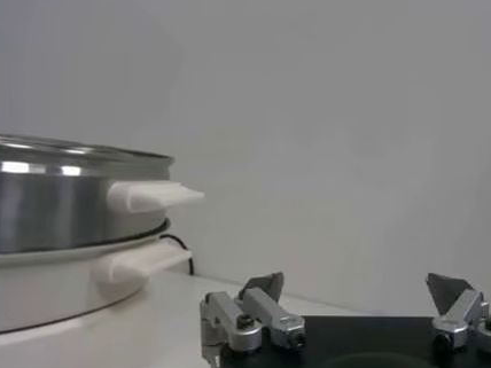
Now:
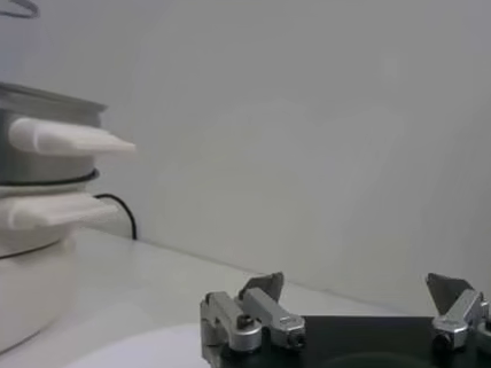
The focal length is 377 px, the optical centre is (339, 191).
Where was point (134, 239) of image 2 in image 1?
[192, 273]
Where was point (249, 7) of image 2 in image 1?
[285, 46]
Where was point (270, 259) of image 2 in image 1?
[322, 286]
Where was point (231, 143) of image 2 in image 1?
[277, 176]
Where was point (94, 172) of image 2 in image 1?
[166, 221]
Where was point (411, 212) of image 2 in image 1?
[459, 230]
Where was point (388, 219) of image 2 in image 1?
[436, 238]
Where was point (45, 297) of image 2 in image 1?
[134, 341]
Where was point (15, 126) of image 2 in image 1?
[111, 192]
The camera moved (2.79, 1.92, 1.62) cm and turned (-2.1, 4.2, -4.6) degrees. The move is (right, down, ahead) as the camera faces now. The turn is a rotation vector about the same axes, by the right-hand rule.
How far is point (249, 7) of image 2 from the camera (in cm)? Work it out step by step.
Same point in image 1: (285, 46)
Lens distortion: small
Without the rotation = (285, 46) rotated by (2.1, -4.2, 4.6) degrees = (268, 23)
Parallax in x = 268 - 249 = 19 px
Pixels from centre = 268 - 339 = -71 px
Depth = (focal length * move right - pixels from centre * move ahead) / parallax = (377 * 2.79 - (-71) * 1.62) / 19 = (1051.83 - (-115.02)) / 19 = 1166.85 / 19 = 61.4 cm
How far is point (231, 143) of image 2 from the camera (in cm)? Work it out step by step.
Same point in image 1: (277, 176)
Lens distortion: small
Without the rotation = (277, 176) rotated by (2.1, -4.2, 4.6) degrees = (250, 156)
Parallax in x = 250 - 231 = 19 px
Pixels from centre = 250 - 339 = -89 px
Depth = (focal length * move right - pixels from centre * move ahead) / parallax = (377 * 2.79 - (-89) * 1.62) / 19 = (1051.83 - (-144.18)) / 19 = 1196.01 / 19 = 62.9 cm
